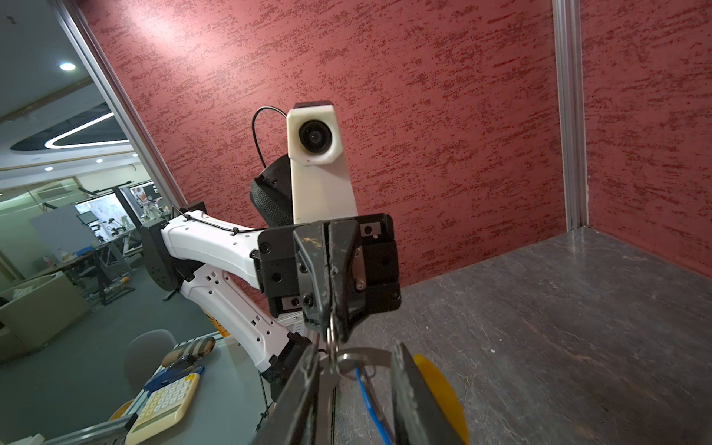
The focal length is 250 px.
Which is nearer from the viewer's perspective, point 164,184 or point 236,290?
point 236,290

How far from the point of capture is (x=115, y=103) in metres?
0.579

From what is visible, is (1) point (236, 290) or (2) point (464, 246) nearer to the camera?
(1) point (236, 290)

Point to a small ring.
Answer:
(330,334)

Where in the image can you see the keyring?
[366,353]

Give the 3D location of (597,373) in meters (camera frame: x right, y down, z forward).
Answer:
(0.372, 0.223, 0.378)

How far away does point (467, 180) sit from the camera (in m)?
0.676

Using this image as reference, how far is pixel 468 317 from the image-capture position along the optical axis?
1.793 feet

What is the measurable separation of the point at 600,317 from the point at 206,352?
938 millimetres

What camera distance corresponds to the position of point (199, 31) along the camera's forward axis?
56.0 centimetres

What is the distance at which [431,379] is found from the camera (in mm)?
88

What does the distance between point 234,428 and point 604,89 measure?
40.32 inches

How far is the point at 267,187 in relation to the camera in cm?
25.7

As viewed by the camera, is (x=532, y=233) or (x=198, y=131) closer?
(x=198, y=131)

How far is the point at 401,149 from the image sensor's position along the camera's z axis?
647mm

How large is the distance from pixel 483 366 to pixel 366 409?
22.2 cm

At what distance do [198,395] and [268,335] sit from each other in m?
0.370

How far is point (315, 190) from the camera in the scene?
181 millimetres

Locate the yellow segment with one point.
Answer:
(436,388)

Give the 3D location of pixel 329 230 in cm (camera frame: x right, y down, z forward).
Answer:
(-1.4, 0.9, 16.2)
